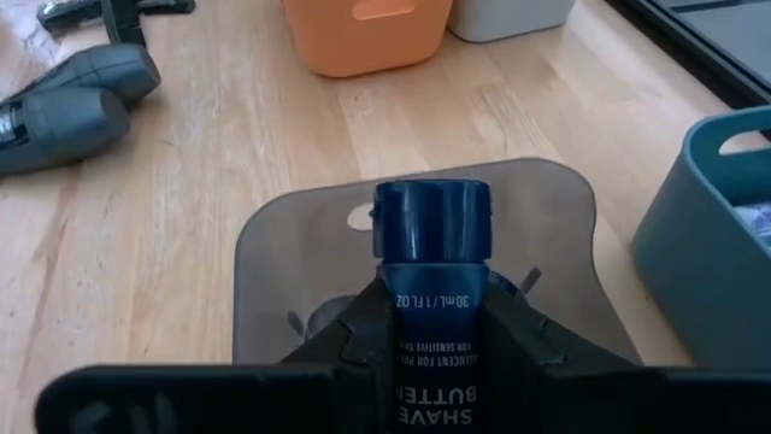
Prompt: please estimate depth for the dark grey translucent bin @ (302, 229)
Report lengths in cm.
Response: 17.7 cm

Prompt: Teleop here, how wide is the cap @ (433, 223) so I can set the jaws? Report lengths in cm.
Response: 1.7 cm

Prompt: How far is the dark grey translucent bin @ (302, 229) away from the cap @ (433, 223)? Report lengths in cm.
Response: 10.5 cm

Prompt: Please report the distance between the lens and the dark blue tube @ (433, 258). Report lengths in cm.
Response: 8.3 cm

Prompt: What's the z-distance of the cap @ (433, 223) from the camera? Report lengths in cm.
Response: 8.3 cm

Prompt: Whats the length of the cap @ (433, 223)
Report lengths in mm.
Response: 27 mm

